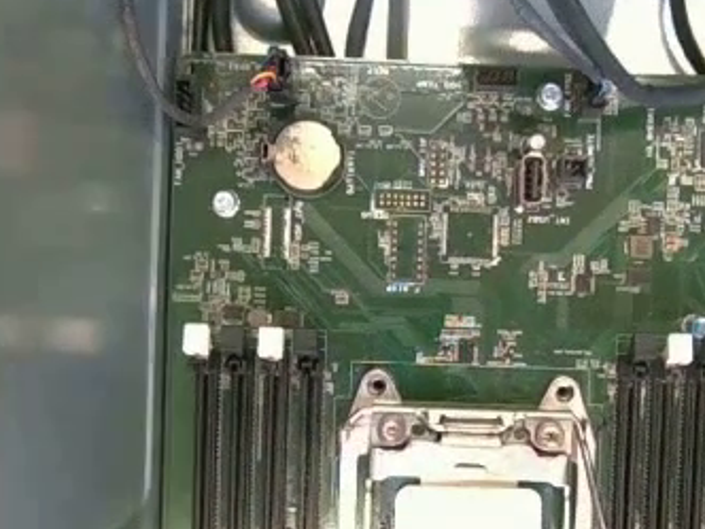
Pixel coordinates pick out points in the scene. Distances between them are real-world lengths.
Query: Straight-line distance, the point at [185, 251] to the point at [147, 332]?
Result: In the real scene, the point at [185, 251] and the point at [147, 332] are separated by 26 mm, point to point.
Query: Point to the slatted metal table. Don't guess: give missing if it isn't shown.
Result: missing
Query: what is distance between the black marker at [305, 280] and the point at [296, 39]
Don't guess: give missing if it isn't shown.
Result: missing
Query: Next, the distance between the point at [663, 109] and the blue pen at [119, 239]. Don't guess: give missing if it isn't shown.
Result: missing
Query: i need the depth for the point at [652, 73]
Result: The z-distance from the camera to the point at [652, 73] is 261 mm.
